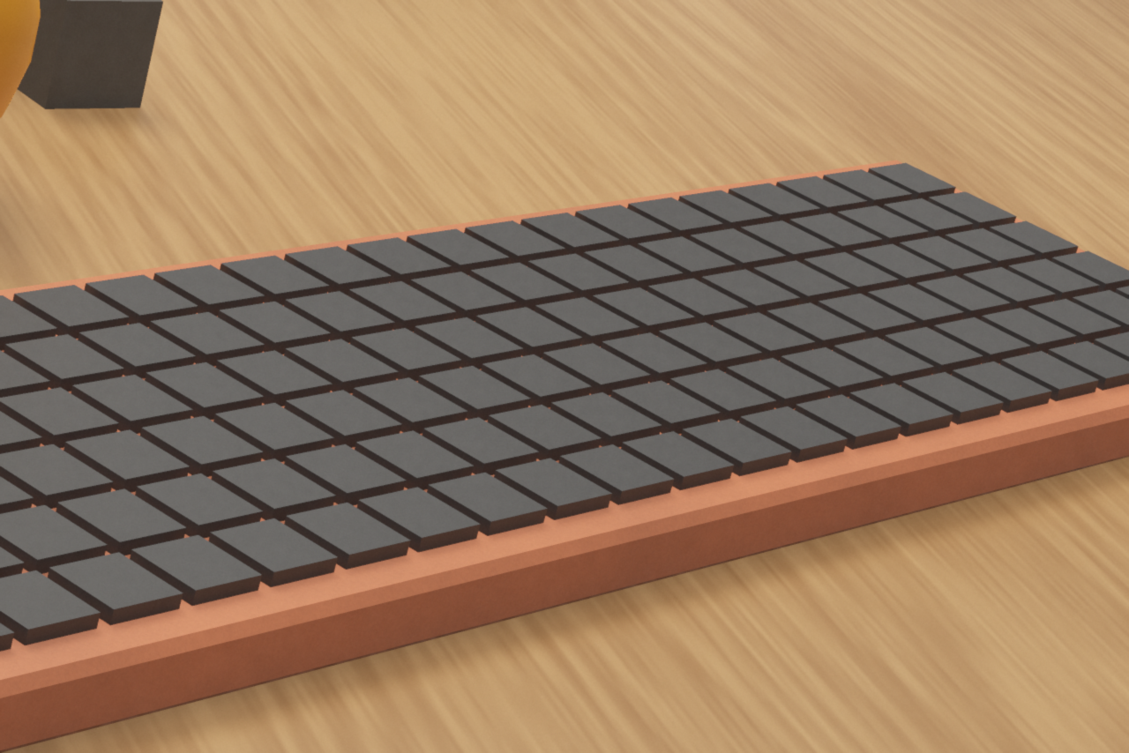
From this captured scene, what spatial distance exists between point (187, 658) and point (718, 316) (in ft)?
0.766

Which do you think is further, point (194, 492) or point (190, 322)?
point (190, 322)

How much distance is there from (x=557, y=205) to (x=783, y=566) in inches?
7.66

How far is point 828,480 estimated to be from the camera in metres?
0.802

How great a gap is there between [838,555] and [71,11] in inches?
9.57

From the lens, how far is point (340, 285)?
82.8cm

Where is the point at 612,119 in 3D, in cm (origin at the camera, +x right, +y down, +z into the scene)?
(1.2, -6.7, 104.0)

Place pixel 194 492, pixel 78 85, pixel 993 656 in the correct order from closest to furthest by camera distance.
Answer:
pixel 194 492
pixel 993 656
pixel 78 85

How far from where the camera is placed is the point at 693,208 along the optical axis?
932 millimetres

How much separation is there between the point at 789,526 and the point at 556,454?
0.173 ft

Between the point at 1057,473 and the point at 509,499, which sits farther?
the point at 1057,473

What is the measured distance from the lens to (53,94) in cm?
93.7

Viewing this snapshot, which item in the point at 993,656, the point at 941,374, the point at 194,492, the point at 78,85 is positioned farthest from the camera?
the point at 78,85

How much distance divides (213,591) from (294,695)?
0.024 m

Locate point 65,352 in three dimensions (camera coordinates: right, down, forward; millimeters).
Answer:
(-94, -5, 758)

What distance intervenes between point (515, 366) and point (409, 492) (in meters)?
0.079

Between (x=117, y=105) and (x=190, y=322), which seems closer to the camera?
(x=190, y=322)

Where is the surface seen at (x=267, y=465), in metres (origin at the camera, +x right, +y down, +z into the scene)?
(-0.054, 0.016, 0.731)

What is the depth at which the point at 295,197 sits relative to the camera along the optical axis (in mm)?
924

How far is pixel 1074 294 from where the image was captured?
0.946 meters

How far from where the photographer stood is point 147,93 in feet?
3.173

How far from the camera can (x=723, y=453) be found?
793 millimetres

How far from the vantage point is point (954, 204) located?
0.985 meters
